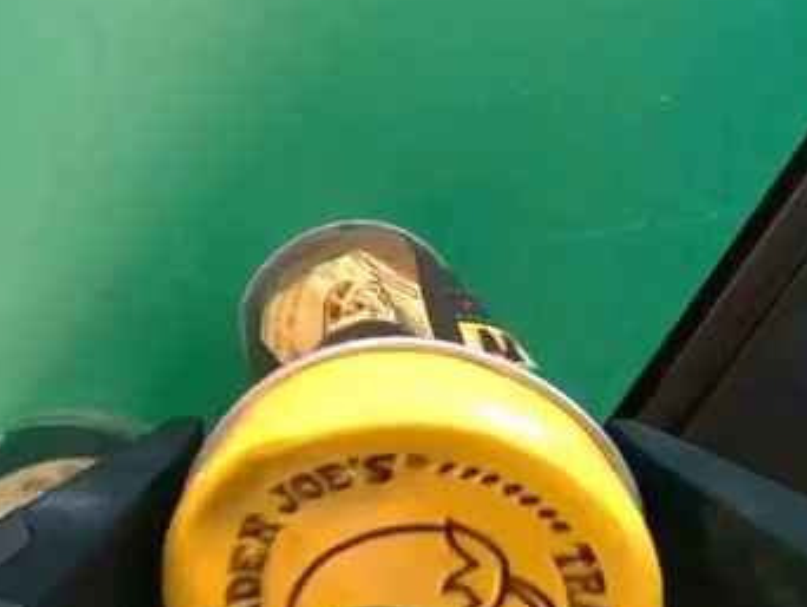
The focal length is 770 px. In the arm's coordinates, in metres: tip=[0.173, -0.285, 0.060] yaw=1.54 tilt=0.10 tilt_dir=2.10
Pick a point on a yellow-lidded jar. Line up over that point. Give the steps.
Yellow-lidded jar: at (409, 454)
Going straight down, the gripper lands at: (379, 453)
Offset right in the image ≈ -0.005 m (measured in the arm's xy plane; from this camera angle, the point appears right of the landing spot)
Offset up in the image ≈ 0.019 m
Image right, in the arm's axes = (cos(yaw), sin(yaw)) = (cos(1.54), sin(1.54)) = (0.031, 1.000)
Image up, in the arm's axes = (-sin(yaw), cos(yaw)) = (-1.000, 0.031)
Move = offset right × image right + offset up × image up = -0.005 × (0.031, 1.000) + 0.019 × (-1.000, 0.031) = (-0.019, -0.004) m
Target = tip + move = (0.173, -0.285) + (-0.019, -0.004) = (0.154, -0.289) m
Length of the move = √((-0.019)² + (-0.004)²) = 0.019 m
Lined up before the move (within 0.02 m)? 0.019 < 0.02, so yes
